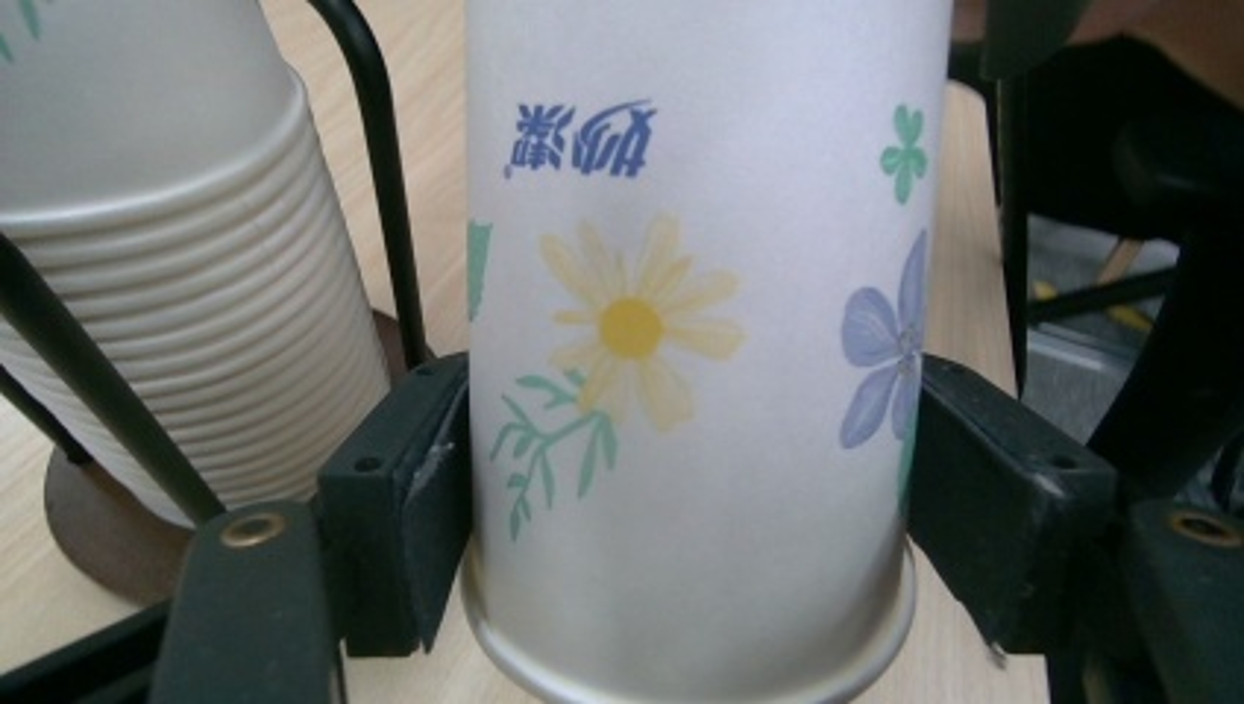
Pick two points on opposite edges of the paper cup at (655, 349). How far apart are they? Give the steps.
True span ≈ 4.5 cm
Endpoints: (475, 349), (918, 351)
Span in pixels = √((918 − 475)² + (351 − 349)²) = 443 px
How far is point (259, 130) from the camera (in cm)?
11.1
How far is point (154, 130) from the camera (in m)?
0.096
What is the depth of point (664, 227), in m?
0.054
